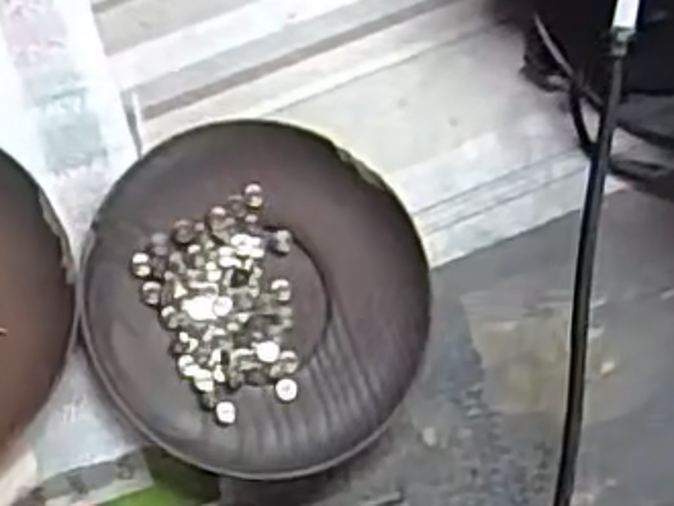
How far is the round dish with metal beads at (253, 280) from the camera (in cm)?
39.0
